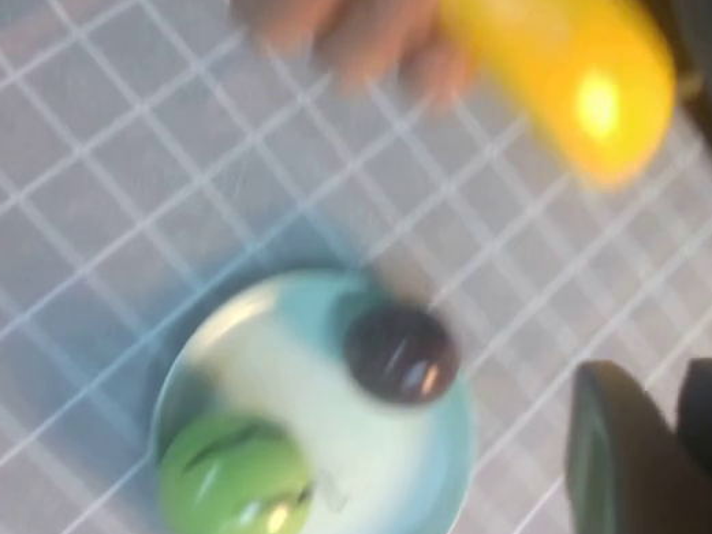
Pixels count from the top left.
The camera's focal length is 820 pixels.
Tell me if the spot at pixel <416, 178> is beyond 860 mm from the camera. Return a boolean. False
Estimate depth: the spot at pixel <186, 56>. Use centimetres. Roughly 45.8 cm
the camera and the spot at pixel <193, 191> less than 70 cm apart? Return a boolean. True
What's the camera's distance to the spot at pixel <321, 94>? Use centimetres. Roughly 49.2 cm
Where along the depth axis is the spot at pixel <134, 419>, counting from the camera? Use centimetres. Roughly 42.7 cm
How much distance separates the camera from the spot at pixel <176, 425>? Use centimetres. Roughly 42.7 cm
